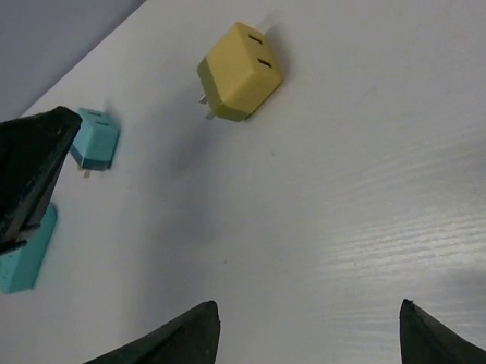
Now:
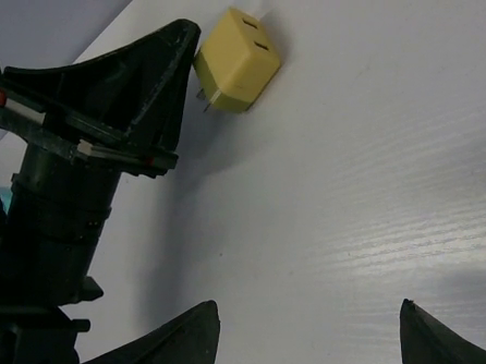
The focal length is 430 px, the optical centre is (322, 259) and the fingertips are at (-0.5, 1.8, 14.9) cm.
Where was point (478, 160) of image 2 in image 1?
[481, 179]
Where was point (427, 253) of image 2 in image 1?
[431, 265]
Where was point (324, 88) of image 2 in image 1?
[326, 104]
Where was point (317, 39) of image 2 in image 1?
[320, 57]
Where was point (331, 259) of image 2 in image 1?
[336, 269]
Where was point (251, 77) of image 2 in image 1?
[252, 92]
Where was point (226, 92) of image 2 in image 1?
[227, 103]
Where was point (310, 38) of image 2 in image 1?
[312, 55]
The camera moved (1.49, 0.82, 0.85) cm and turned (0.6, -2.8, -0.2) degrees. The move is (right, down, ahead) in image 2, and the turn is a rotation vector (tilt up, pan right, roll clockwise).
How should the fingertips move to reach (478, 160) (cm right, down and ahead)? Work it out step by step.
In image 1: (481, 179)
Lens distortion: small
Without the rotation = (481, 179) rotated by (-0.6, 2.8, 0.2) degrees = (505, 183)
Shift in x = 505 - 478 = 27 px
Pixels from centre = 505 - 322 = 183 px
Depth = (focal length × move right - pixels from centre × move ahead) / shift = (430 × 1.49 - 183 × 0.85) / 27 = (640.7 - 155.55) / 27 = 485.15 / 27 = 18.0 cm
Right of the camera = (x - centre x) × depth / focal length = (478 - 322) × 18.0 / 430 = 6.5 cm
Down from the camera = (y - centre y) × depth / focal length = (160 - 259) × 18.0 / 430 = -4.1 cm
Offset = (right, down, depth) - fingertips = (6.5, -4.1, 18.0) - (-0.5, 1.8, 14.9) = (7.0, -5.9, 3.1) cm
If I closed now, would that point be between the fingertips? no
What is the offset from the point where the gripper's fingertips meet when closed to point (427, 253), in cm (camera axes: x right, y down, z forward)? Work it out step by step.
In image 1: (431, 265)
Lens distortion: small
Without the rotation = (431, 265) rotated by (-0.6, 2.8, 0.2) degrees = (454, 270)
Shift in x = 454 - 427 = 27 px
Pixels from centre = 454 - 322 = 132 px
Depth = (focal length × move right - pixels from centre × move ahead) / shift = (430 × 1.49 - 132 × 0.85) / 27 = (640.7 - 112.2) / 27 = 528.5 / 27 = 19.6 cm
Right of the camera = (x - centre x) × depth / focal length = (427 - 322) × 19.6 / 430 = 4.8 cm
Down from the camera = (y - centre y) × depth / focal length = (253 - 259) × 19.6 / 430 = -0.3 cm
Offset = (right, down, depth) - fingertips = (4.8, -0.3, 19.6) - (-0.5, 1.8, 14.9) = (5.3, -2.1, 4.7) cm
If I closed now, would that point be between the fingertips? no
